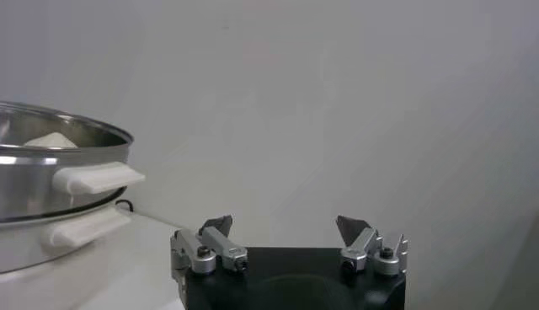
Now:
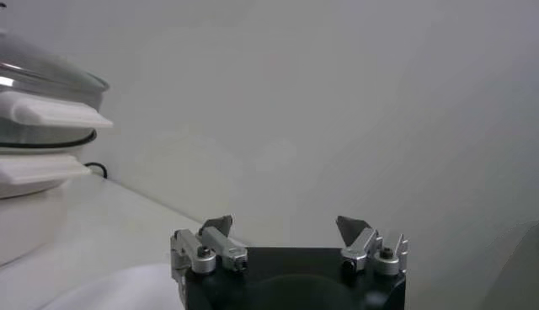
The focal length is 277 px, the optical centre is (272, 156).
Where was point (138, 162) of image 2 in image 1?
[159, 192]
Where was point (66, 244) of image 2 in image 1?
[113, 283]
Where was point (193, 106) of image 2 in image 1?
[204, 135]
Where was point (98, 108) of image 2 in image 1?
[126, 160]
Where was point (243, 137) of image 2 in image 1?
[255, 158]
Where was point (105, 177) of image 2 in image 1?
[131, 210]
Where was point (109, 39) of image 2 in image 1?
[118, 82]
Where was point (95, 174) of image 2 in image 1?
[125, 211]
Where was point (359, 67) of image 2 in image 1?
[354, 80]
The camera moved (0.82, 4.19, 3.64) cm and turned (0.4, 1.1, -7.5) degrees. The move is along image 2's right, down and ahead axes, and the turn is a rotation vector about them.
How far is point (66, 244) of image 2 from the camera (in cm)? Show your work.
Match in image 1: (113, 283)
Lens distortion: small
Without the rotation = (113, 283) rotated by (-0.4, -1.1, 7.5) degrees = (90, 264)
Disparity in x = 90 - 66 = 24 px
Pixels from centre = 90 - 272 = -182 px
Depth = (focal length * move right - pixels from centre * move ahead) / disparity = (277 * 0.82 - (-182) * 3.64) / 24 = (227.14 - (-662.48)) / 24 = 889.62 / 24 = 37.1 cm
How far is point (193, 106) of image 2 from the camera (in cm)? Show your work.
Match in image 1: (204, 135)
Lens distortion: small
Without the rotation = (204, 135) rotated by (-0.4, -1.1, 7.5) degrees = (202, 128)
Disparity in y = 128 - 106 = 22 px
Pixels from centre = 128 - 156 = -28 px
Depth = (focal length * move down - pixels from centre * move ahead) / disparity = (277 * 4.19 - (-28) * 3.64) / 22 = (1160.63 - (-101.92)) / 22 = 1262.55 / 22 = 57.4 cm
